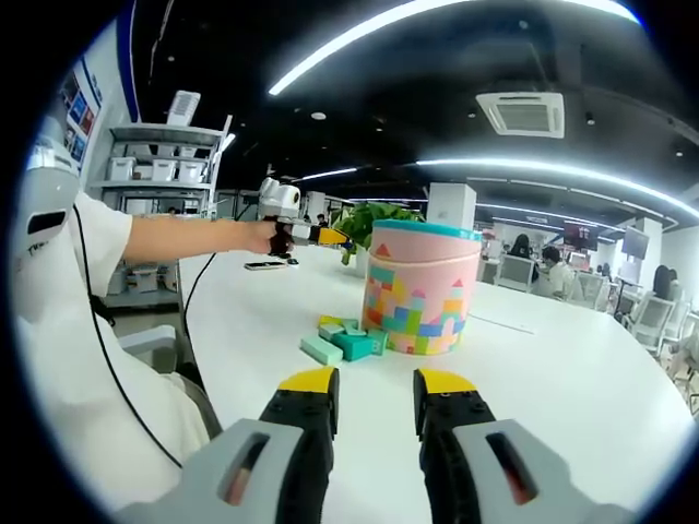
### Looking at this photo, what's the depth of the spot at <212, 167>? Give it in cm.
The spot at <212, 167> sits about 173.1 centimeters away.

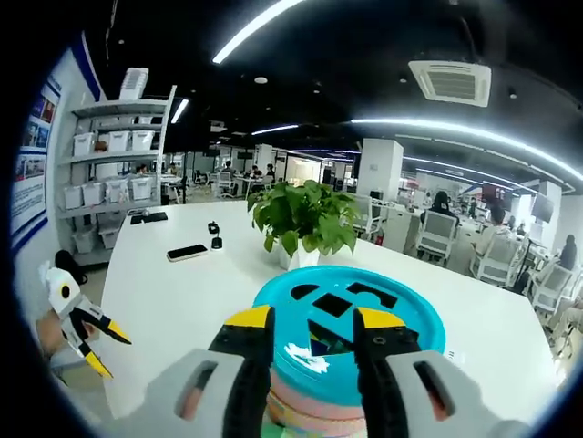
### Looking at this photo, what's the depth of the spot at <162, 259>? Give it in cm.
The spot at <162, 259> sits about 54.2 centimeters away.

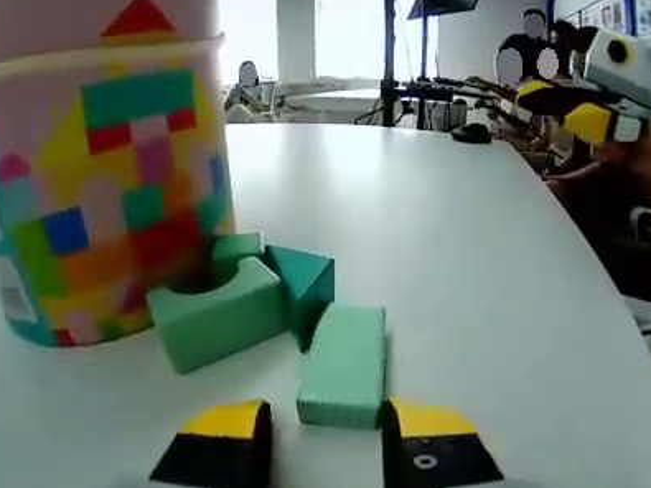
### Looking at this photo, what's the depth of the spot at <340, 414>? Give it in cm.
The spot at <340, 414> sits about 11.4 centimeters away.

